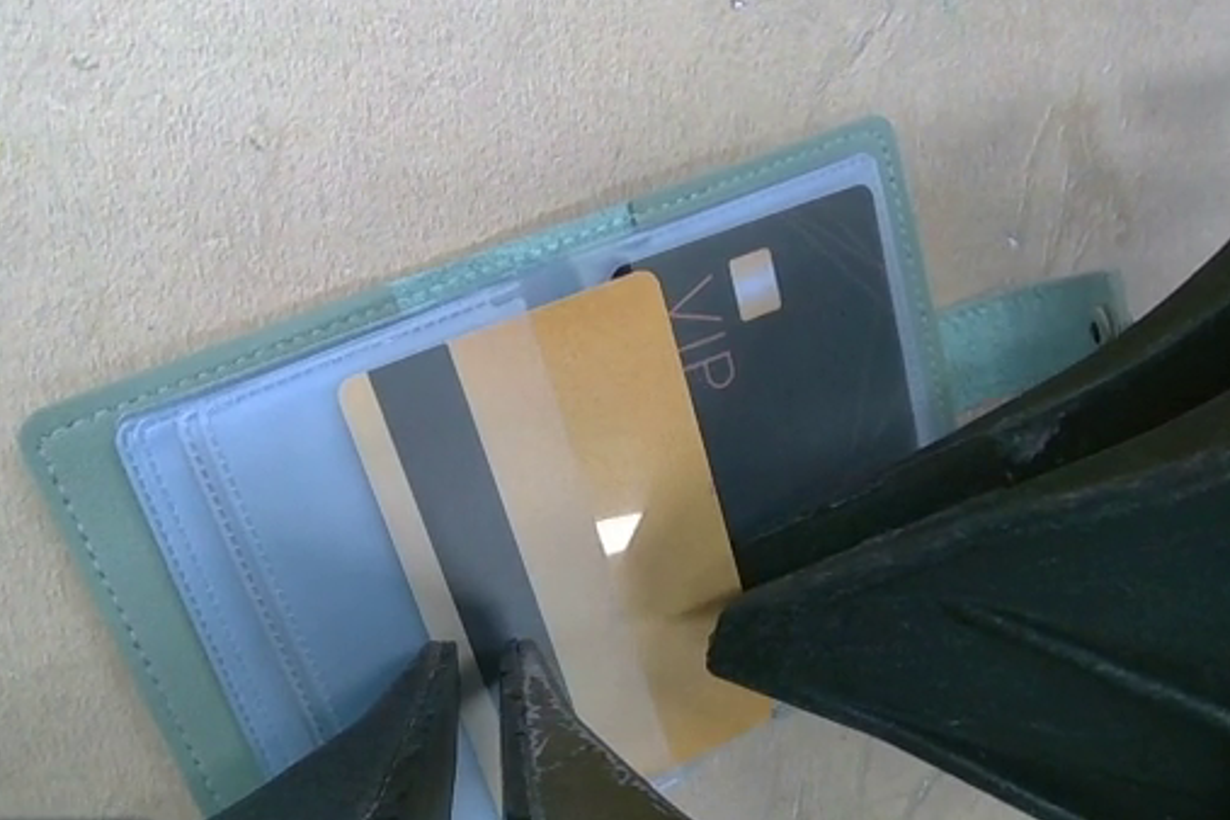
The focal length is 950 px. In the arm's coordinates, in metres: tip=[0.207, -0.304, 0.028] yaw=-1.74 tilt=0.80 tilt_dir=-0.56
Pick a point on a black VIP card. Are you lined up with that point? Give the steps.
Black VIP card: at (777, 299)
Spot straight below the gripper: (466, 653)
Offset right in the picture: about 0.057 m
Offset up in the picture: about 0.058 m
Picture right, in the arm's axes = (cos(yaw), sin(yaw)) = (cos(-1.74), sin(-1.74)) = (-0.168, -0.986)
Picture up, in the arm's axes = (-sin(yaw), cos(yaw)) = (0.986, -0.168)
Move = offset right * picture right + offset up * picture up = 0.057 * (-0.168, -0.986) + 0.058 * (0.986, -0.168) = (0.048, -0.066) m
Target = tip + move = (0.207, -0.304) + (0.048, -0.066) = (0.255, -0.370) m
Length of the move = sqrt(0.048^2 + (-0.066)^2) = 0.082 m
Lined up (within 0.02 m)? 0.082 >= 0.02, so no
